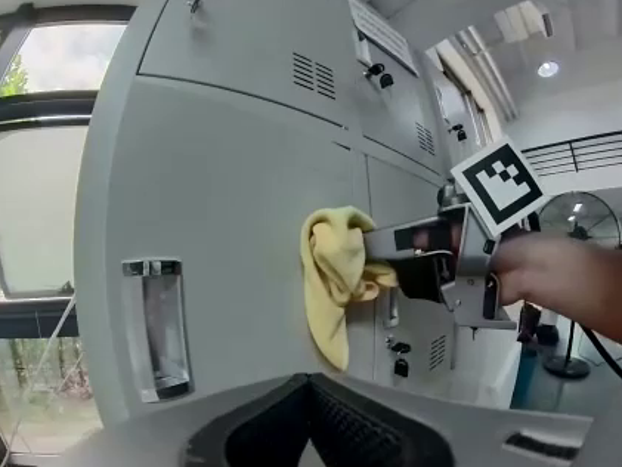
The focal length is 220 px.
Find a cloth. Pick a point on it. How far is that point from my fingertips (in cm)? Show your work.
Where the fingertips would meet: at (318, 367), depth ~ 11.0 cm
Cloth: at (339, 277), depth ~ 20.8 cm
Ahead = object depth - fingertip depth = 20.8 - 11.0 = 9.8 cm
Right of the fingertips ~ 2.6 cm
Down from the fingertips ~ -4.2 cm
Total distance = sqrt(ahead**2 + right**2 + down**2) = sqrt(9.8**2 + 2.6**2 + (-4.2)**2) = 11.0 cm
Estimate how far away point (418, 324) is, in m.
0.364
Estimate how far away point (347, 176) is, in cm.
27.5
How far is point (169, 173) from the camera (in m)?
0.158
